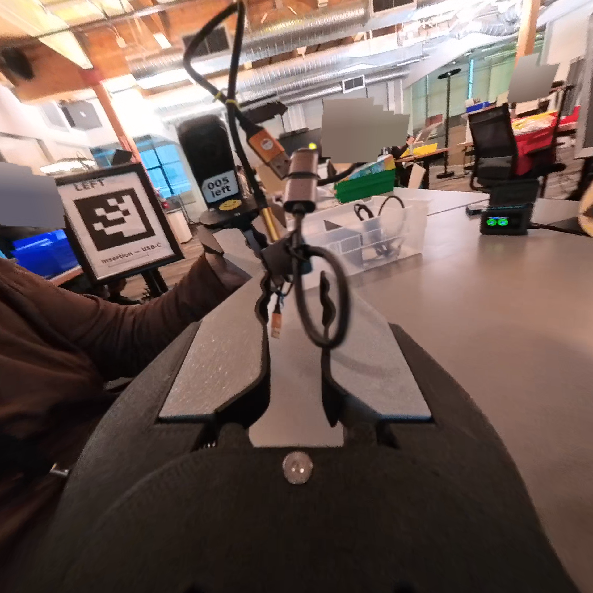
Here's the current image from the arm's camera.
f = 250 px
Tell me the distance between the camera and point (540, 473). Give it in cm.
Answer:
16.5 centimetres.
From this vantage point, how far off is point (346, 522)? Give it in cm.
Answer:
4.3 centimetres.
How far is point (443, 316) from where the picture was taken? Give it in cm.
Answer:
32.5 centimetres.
In this picture, how far from the camera is point (62, 47)? Give it in cm.
Answer:
332.0 centimetres.
Quick check: how far is point (443, 316) from point (515, 326)? Give it in cm.
Answer:
7.1 centimetres.
is the camera less than 600 centimetres away from point (309, 17)
Yes or no?
Answer:
Yes.
From this vantage point, how far off is point (124, 266)? Give it in cm.
Answer:
69.8 centimetres.
Give me the depth of point (515, 326). Give it in cm.
Answer:
28.1 centimetres.
